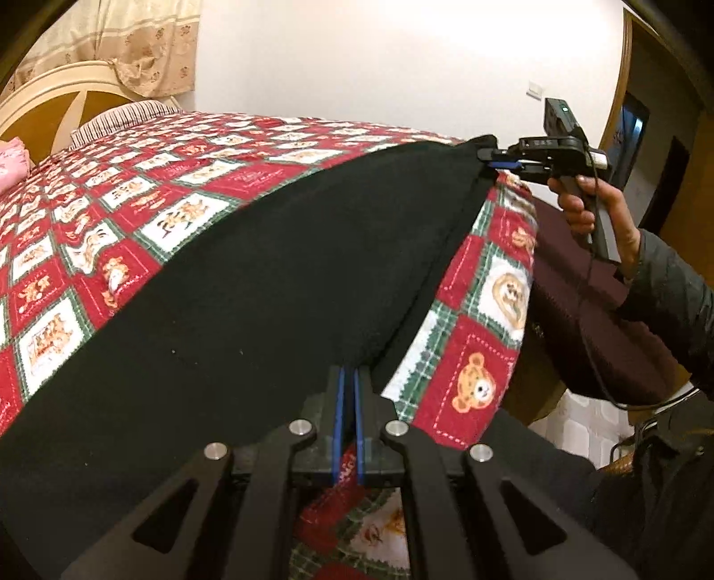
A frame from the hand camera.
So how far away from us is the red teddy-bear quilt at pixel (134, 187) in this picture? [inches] 10.8
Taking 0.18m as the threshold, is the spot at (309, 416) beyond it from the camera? Nope.
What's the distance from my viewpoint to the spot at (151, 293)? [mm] 135
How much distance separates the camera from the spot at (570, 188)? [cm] 23.0
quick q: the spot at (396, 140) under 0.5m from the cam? Yep.
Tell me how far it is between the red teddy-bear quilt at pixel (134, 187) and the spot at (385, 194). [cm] 35.1
